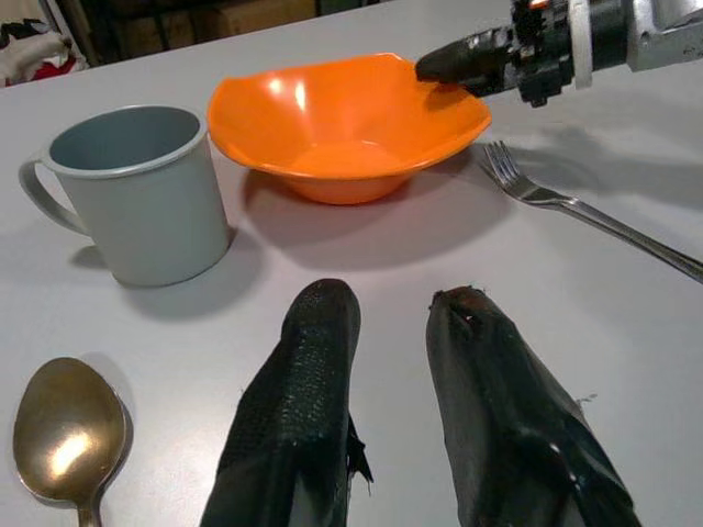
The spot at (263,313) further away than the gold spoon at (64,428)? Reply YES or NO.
YES
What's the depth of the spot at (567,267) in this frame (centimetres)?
28.5cm
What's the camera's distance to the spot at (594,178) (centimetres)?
35.5cm
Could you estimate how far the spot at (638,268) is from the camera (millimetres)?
279mm
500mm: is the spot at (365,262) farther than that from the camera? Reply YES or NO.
NO
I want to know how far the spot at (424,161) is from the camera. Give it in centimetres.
28.7cm
